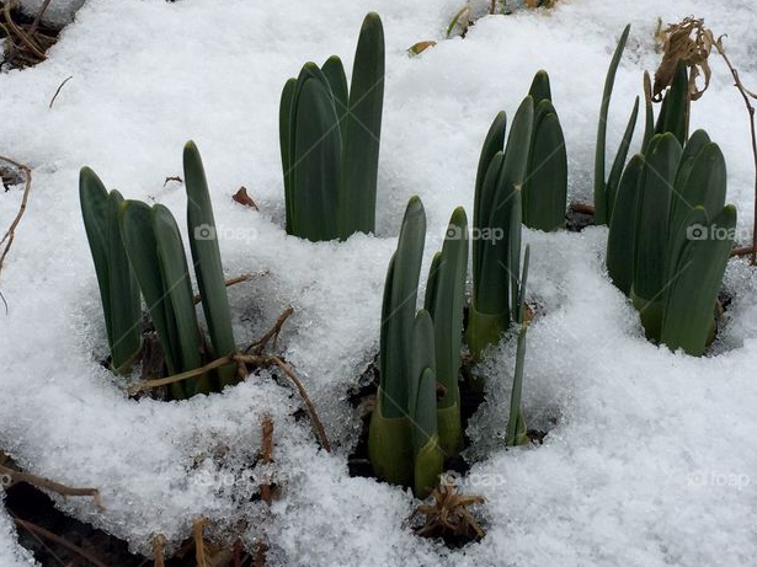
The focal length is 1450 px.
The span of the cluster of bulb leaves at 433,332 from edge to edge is 8.9 inches.
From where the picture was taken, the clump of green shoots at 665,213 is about 20.5 inches away.
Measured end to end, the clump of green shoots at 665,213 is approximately 4.7 inches.
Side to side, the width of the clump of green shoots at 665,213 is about 1.9 inches.
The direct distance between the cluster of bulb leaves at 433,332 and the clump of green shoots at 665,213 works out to 3.9 inches.
